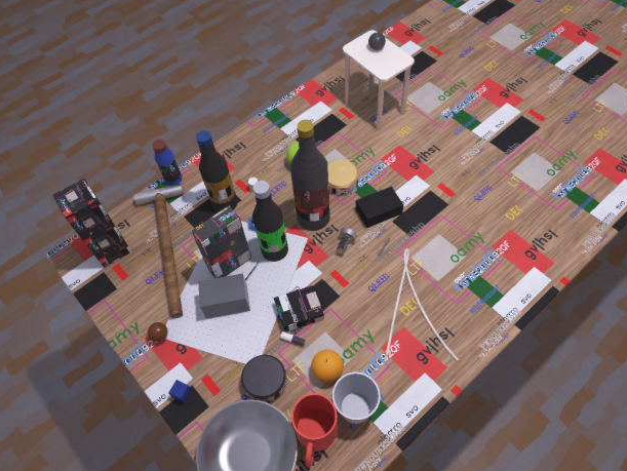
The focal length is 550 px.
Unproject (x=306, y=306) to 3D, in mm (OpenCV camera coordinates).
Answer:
(-15, 143, 1123)

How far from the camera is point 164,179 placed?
1325 mm

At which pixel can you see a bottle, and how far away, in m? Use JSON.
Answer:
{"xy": [310, 181], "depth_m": 1.095}

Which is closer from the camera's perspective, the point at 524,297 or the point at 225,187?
the point at 524,297

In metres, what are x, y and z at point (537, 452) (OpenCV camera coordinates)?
(0.722, 0.699, 1.782)

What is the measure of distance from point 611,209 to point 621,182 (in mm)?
88

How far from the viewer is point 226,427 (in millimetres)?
1019

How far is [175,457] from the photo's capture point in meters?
1.833

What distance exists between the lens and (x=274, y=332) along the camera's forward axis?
112.6cm

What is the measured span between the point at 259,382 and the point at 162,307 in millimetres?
282

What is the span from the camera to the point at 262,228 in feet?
3.609

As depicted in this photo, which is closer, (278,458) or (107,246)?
(278,458)

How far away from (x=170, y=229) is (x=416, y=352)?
2.002 ft

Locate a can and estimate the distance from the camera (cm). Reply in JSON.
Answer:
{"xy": [264, 378], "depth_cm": 104.1}

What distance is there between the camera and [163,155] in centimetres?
125.4

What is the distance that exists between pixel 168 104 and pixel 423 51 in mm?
1537

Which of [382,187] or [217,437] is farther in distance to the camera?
[382,187]

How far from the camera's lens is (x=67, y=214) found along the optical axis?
1060 millimetres

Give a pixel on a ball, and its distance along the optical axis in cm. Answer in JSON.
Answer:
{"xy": [157, 331], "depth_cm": 109.8}

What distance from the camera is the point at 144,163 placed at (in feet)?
8.225
